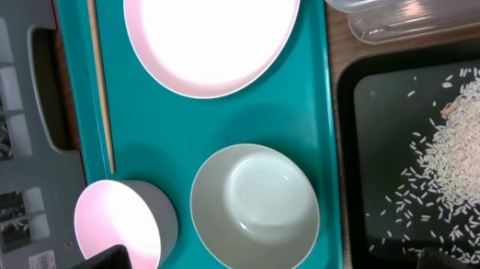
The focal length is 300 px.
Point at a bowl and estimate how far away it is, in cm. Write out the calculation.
Position in the image: (124, 210)
Edge pixels: (80, 197), (169, 252)
Size in the image = √((169 - 80)² + (252 - 197)²) = 105 px
Physical size ≈ 11.9 cm
Distance = focal length · physical size / size in the image = 300 · 11.9 / 105 = 34.0 cm
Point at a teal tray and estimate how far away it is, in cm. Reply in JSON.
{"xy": [171, 128], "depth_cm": 33.2}
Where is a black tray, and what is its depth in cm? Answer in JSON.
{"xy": [378, 81], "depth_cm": 25.4}
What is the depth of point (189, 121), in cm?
32.3
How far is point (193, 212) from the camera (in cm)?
28.6
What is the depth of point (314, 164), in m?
0.28
